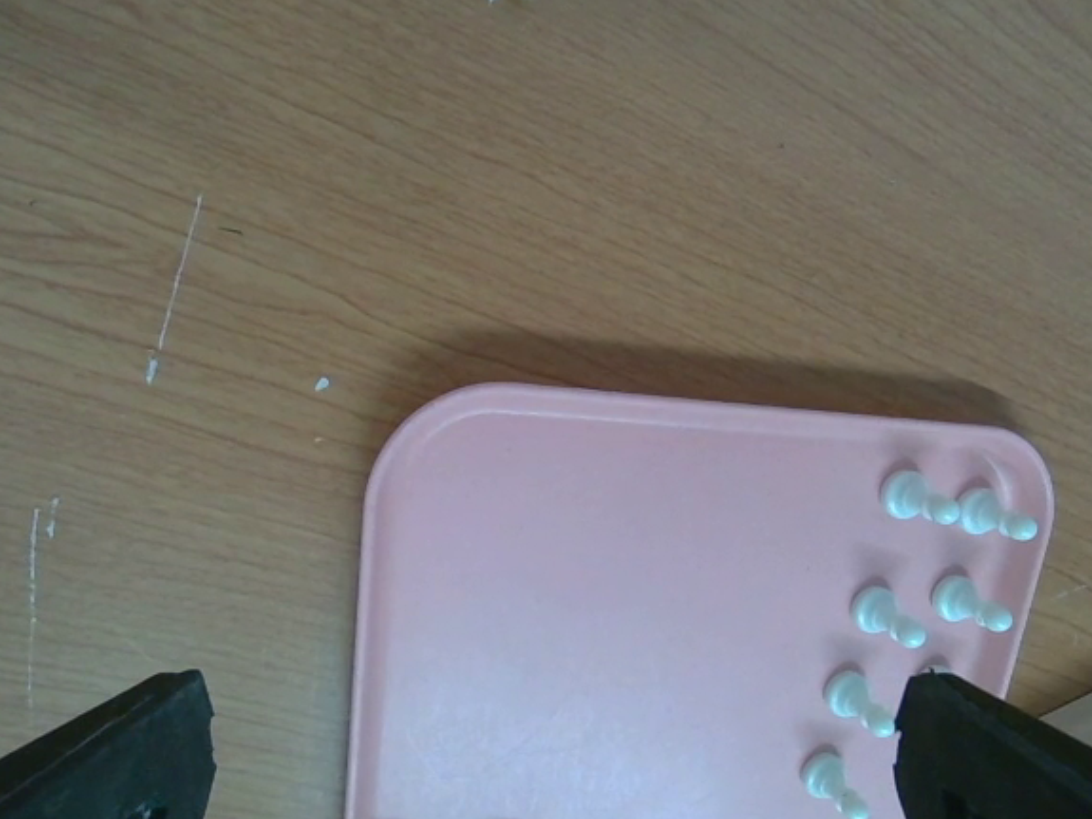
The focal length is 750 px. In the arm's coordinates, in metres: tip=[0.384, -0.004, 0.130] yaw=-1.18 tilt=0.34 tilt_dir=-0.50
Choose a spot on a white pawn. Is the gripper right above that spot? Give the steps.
White pawn: pixel (874, 609)
Going straight down, the gripper lands at: (444, 489)
Error right in the picture ≈ 0.136 m
Error up in the picture ≈ -0.050 m
Picture right, in the arm's axes = (cos(yaw), sin(yaw)) = (cos(-1.18), sin(-1.18)) = (0.381, -0.925)
Picture up, in the arm's axes = (-sin(yaw), cos(yaw)) = (0.925, 0.381)
Move = error right * picture right + error up * picture up = 0.136 * (0.381, -0.925) + (-0.050) * (0.925, 0.381) = (0.006, -0.145) m
Goal = tip + move = (0.384, -0.004) + (0.006, -0.145) = (0.390, -0.149) m
Length of the move = sqrt(0.006^2 + (-0.145)^2) = 0.145 m
Lined up (within 0.02 m)? 0.145 >= 0.02, so no
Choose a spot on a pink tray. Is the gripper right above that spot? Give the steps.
Pink tray: pixel (608, 586)
Going straight down, the gripper lands at: (444, 489)
Error right in the picture ≈ 0.047 m
Error up in the picture ≈ -0.035 m
Picture right, in the arm's axes = (cos(yaw), sin(yaw)) = (cos(-1.18), sin(-1.18)) = (0.381, -0.925)
Picture up, in the arm's axes = (-sin(yaw), cos(yaw)) = (0.925, 0.381)
Move = error right * picture right + error up * picture up = 0.047 * (0.381, -0.925) + (-0.035) * (0.925, 0.381) = (-0.014, -0.057) m
Goal = tip + move = (0.384, -0.004) + (-0.014, -0.057) = (0.370, -0.061) m
Length of the move = sqrt((-0.014)^2 + (-0.057)^2) = 0.059 m
Lined up (within 0.02 m)? 0.059 >= 0.02, so no
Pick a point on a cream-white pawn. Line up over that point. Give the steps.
Cream-white pawn: pixel (825, 780)
Going straight down, the gripper lands at: (444, 489)
Error right in the picture ≈ 0.124 m
Error up in the picture ≈ -0.112 m
Picture right, in the arm's axes = (cos(yaw), sin(yaw)) = (cos(-1.18), sin(-1.18)) = (0.381, -0.925)
Picture up, in the arm's axes = (-sin(yaw), cos(yaw)) = (0.925, 0.381)
Move = error right * picture right + error up * picture up = 0.124 * (0.381, -0.925) + (-0.112) * (0.925, 0.381) = (-0.056, -0.157) m
Goal = tip + move = (0.384, -0.004) + (-0.056, -0.157) = (0.328, -0.161) m
Length of the move = sqrt((-0.056)^2 + (-0.157)^2) = 0.167 m
Already lined up (within 0.02 m)? 0.167 >= 0.02, so no
